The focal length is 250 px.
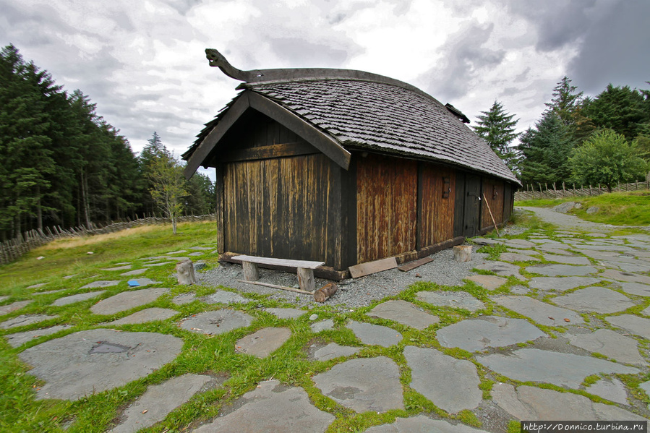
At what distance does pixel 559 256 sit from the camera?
6.08 meters

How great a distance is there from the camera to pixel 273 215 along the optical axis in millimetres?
5188

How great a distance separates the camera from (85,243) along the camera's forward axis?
15719mm

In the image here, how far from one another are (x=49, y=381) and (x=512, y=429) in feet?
11.3

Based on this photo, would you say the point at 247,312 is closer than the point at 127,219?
Yes

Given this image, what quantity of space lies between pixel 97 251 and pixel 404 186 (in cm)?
1537

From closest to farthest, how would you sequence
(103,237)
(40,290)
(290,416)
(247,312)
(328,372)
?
(290,416) < (328,372) < (247,312) < (40,290) < (103,237)

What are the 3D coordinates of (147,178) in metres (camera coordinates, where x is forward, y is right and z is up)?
(36.31, -25.35, 5.46)

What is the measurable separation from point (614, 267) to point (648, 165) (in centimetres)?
2863

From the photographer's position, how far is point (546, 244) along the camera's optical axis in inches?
295

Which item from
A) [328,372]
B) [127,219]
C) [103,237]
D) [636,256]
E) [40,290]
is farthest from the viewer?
[127,219]

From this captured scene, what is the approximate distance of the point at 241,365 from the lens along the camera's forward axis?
2268mm

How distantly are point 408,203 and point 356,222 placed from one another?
5.64 feet

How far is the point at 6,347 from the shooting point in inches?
107

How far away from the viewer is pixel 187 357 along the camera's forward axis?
2377mm

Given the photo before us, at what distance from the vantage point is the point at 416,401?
176cm

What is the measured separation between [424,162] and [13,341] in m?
7.13

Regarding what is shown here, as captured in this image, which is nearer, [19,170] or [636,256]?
[636,256]

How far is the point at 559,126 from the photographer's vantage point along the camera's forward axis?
30.1 metres

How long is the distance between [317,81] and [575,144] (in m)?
41.4

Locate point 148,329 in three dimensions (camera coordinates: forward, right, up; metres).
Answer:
(3.03, -2.10, -1.35)

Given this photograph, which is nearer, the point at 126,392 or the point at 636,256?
the point at 126,392

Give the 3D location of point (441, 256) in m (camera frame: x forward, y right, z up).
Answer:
(6.24, 2.85, -0.99)
